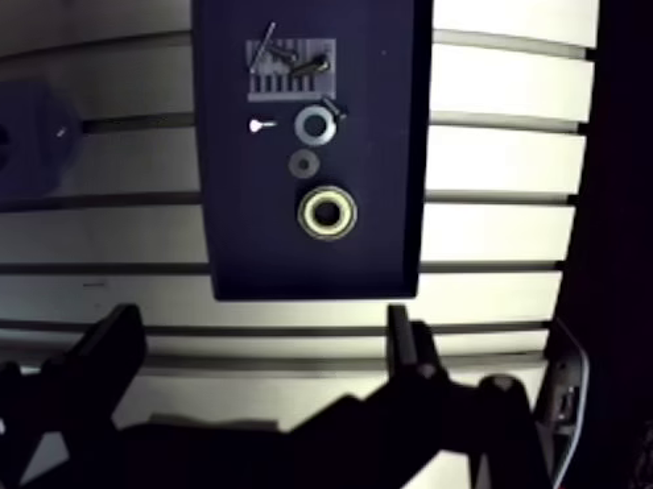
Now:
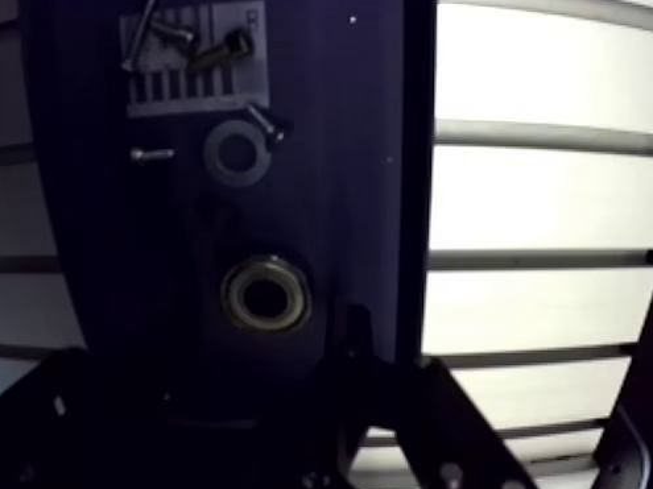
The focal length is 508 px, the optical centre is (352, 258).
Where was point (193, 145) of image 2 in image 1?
[288, 120]
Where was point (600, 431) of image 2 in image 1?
[547, 333]
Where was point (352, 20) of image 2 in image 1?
[385, 52]
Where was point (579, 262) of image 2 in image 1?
[520, 202]
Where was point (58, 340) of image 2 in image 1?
[165, 256]
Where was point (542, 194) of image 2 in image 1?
[493, 156]
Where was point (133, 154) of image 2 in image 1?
[252, 123]
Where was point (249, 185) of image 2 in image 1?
[322, 144]
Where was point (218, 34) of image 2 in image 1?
[308, 56]
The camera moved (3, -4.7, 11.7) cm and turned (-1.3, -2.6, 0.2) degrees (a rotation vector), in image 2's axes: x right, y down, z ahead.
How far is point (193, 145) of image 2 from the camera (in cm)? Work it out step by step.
Match in image 1: (288, 120)
Lens distortion: too large to triangulate
Depth: about 16.3 cm
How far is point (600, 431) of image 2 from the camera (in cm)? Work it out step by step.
Match in image 1: (547, 333)
Lens distortion: too large to triangulate
Depth: about 24.3 cm
